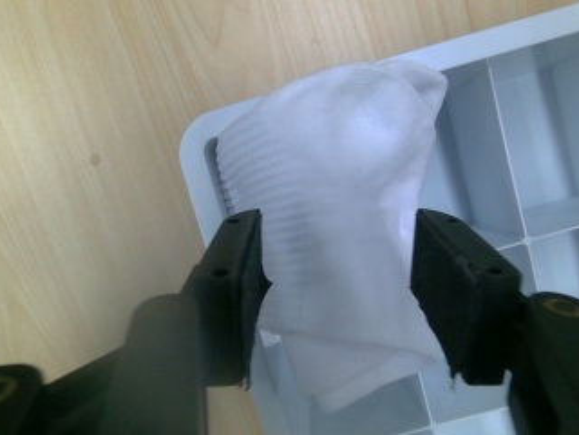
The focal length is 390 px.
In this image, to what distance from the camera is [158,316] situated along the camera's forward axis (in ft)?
0.218

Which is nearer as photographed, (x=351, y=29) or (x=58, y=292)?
(x=351, y=29)

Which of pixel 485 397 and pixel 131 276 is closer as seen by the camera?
pixel 485 397

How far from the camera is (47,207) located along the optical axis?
0.750 feet

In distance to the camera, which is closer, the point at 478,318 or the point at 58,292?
the point at 478,318

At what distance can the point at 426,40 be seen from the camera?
0.210m

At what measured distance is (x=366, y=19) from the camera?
0.209 metres

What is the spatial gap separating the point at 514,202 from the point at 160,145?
18.1 centimetres

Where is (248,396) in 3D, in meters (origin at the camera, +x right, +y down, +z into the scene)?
(-0.025, 0.109, 0.240)

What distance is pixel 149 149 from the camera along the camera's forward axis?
0.222 m

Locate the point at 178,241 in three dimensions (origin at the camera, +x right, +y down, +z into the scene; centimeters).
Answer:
(-6.4, 1.4, 22.9)

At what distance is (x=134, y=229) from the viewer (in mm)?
229

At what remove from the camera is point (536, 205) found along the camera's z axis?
8.52 inches

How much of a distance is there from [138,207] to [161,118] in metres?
0.052

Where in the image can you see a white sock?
[341, 225]

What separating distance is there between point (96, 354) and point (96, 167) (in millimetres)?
111

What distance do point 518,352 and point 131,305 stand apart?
0.711 feet

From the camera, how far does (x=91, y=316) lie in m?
0.237
